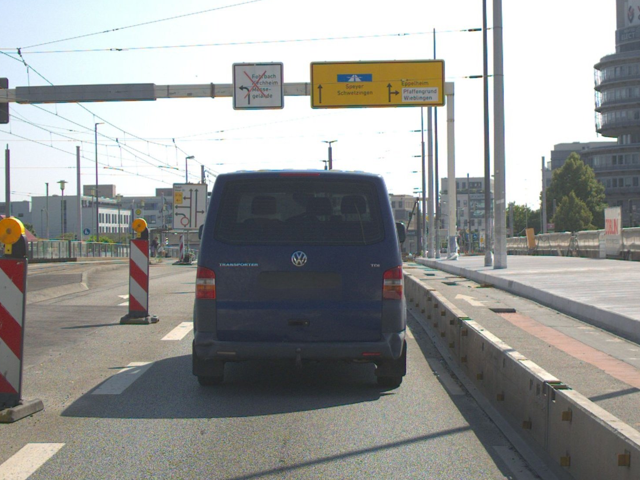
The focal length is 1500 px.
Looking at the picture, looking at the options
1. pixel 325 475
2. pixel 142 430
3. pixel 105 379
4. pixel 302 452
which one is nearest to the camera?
pixel 325 475

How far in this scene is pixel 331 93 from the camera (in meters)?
64.8

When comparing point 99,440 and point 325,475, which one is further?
point 99,440

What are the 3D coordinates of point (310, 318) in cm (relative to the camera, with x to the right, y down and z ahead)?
(-8, 64, 1231)

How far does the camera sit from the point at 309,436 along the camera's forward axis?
10.7 m

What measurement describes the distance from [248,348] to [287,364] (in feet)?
1.16

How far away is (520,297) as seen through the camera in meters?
30.2

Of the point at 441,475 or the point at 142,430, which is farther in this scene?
the point at 142,430

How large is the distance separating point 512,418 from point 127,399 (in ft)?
10.8

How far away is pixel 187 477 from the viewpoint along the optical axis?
8780 millimetres

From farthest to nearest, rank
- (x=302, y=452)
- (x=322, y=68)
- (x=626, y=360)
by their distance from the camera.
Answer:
1. (x=322, y=68)
2. (x=626, y=360)
3. (x=302, y=452)

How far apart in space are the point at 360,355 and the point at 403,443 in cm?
212

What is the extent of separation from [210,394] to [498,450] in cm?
356

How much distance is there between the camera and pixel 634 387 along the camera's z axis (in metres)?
13.6

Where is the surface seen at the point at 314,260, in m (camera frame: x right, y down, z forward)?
(-0.05, 0.17, 12.31)

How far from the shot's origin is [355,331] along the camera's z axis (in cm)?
1233

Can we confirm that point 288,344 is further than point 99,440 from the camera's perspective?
Yes

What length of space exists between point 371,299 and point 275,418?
1477 mm

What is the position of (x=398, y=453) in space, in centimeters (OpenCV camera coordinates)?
(51, 140, 987)

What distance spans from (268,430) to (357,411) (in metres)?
1.21

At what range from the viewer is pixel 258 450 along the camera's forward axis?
32.2ft

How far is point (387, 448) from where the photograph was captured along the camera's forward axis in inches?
394

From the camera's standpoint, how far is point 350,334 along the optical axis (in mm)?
12324
